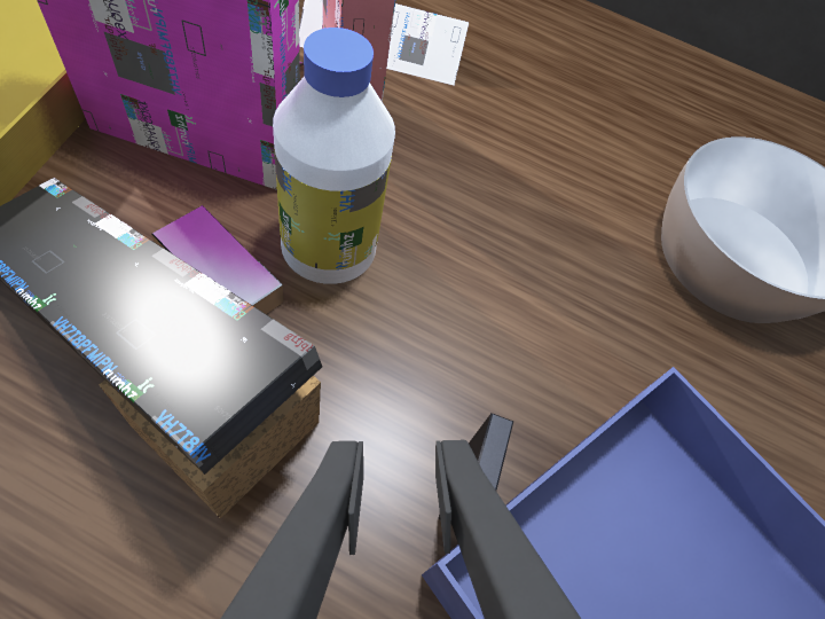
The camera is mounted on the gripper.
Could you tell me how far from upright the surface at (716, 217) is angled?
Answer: 90°
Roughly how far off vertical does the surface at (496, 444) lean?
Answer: 90°
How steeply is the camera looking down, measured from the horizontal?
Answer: 58°
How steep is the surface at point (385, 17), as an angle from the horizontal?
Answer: 90°
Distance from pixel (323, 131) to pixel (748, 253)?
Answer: 32.5 cm
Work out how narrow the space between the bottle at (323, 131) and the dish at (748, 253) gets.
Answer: 19.2 cm
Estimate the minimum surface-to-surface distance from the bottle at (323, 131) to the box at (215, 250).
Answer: 1.9 cm
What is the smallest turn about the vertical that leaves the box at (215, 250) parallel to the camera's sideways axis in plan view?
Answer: 44°
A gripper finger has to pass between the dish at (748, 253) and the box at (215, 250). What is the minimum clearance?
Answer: 25.3 cm
